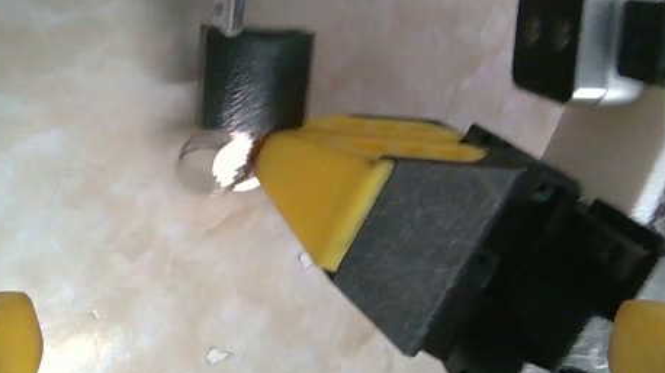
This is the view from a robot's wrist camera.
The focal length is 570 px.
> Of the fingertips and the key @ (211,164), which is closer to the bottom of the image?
the fingertips
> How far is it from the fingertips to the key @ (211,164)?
7.7 centimeters
